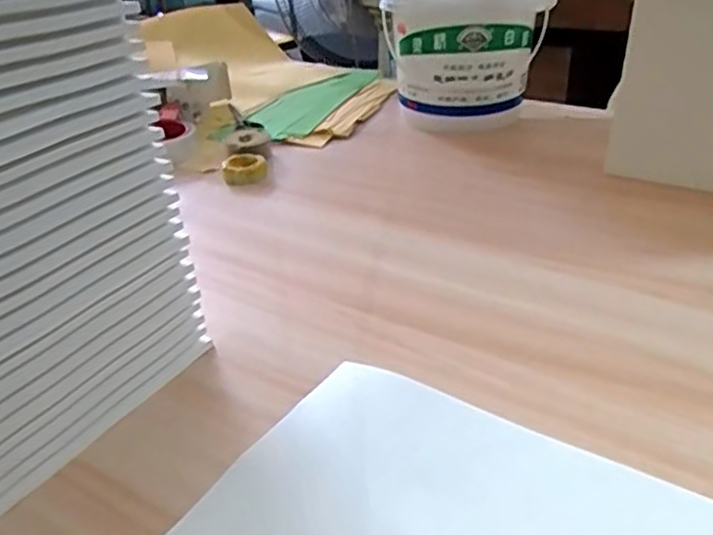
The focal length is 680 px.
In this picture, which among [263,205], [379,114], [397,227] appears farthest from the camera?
[379,114]

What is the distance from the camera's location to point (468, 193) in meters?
0.920

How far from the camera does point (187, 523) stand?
0.382m

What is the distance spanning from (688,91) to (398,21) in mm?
438

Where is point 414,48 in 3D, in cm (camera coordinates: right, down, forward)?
(9.1, -34.2, 106.8)

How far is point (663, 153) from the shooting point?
2.991 ft

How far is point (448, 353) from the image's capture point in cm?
65.2

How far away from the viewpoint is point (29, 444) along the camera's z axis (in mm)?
520

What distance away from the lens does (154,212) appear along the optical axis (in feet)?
1.909

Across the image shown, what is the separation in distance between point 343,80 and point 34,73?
37.64 inches

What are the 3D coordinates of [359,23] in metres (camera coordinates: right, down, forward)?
(0.006, -0.561, 1.565)

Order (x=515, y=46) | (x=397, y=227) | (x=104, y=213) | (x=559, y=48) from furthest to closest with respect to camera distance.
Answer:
(x=559, y=48), (x=515, y=46), (x=397, y=227), (x=104, y=213)

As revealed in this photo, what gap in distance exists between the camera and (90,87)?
1.684ft

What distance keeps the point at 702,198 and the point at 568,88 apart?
6.459 feet

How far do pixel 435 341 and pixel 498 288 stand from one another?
12.0 cm

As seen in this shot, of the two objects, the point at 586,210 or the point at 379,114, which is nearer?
the point at 586,210

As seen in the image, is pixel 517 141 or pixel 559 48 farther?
pixel 559 48

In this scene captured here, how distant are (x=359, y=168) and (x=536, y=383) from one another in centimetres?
50.3

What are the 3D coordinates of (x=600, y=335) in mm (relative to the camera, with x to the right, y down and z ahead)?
(238, 66, 673)

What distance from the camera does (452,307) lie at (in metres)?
0.714

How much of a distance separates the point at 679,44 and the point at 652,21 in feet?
0.144

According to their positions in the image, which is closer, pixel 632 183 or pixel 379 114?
pixel 632 183

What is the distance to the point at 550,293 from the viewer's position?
0.733 metres
